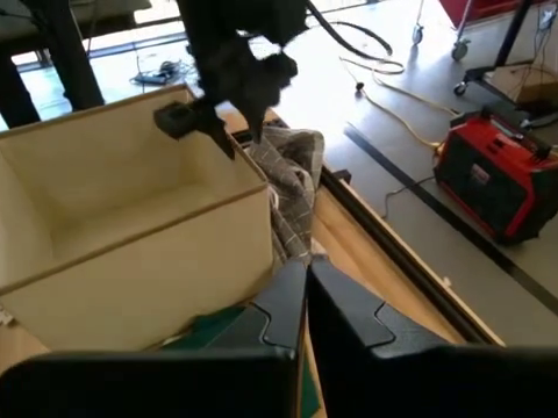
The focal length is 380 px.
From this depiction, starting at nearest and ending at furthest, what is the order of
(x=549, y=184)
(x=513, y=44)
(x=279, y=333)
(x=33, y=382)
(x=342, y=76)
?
1. (x=33, y=382)
2. (x=279, y=333)
3. (x=549, y=184)
4. (x=513, y=44)
5. (x=342, y=76)

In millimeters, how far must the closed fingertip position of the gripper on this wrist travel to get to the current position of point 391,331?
47

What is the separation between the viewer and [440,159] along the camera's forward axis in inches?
73.08

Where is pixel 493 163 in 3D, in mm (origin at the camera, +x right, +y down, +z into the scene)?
(879, -188, 1553)

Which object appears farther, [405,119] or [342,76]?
[342,76]

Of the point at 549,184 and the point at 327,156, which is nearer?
the point at 549,184

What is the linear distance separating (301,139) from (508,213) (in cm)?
119.7

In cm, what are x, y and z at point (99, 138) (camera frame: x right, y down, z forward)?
(-26.2, -10.2, 54.3)

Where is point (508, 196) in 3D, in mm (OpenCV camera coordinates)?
(928, -49, 1532)

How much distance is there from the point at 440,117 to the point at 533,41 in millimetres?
822

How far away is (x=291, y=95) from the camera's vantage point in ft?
8.697

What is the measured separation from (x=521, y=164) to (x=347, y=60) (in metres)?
1.917

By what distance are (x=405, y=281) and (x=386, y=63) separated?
2797 millimetres

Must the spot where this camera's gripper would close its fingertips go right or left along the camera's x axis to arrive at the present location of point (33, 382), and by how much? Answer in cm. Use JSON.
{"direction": "left", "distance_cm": 3.0}

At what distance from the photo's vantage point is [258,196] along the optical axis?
1.356 ft

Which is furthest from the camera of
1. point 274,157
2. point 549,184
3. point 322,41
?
point 322,41

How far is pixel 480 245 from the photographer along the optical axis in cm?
164.9

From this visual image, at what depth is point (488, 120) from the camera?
1.692 metres

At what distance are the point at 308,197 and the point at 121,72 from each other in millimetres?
2782

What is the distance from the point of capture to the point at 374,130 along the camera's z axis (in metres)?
2.311

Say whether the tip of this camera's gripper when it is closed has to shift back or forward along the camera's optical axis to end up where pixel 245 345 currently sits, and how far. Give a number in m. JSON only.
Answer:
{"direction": "back", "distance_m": 0.051}

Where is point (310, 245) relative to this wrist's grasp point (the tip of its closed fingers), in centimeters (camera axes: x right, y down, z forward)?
(4.2, 3.9, 48.8)

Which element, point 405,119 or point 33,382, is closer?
point 33,382

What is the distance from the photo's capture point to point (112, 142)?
1.823 ft

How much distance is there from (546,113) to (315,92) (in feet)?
4.619

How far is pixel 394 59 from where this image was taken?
9.957ft

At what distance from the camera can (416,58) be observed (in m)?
3.039
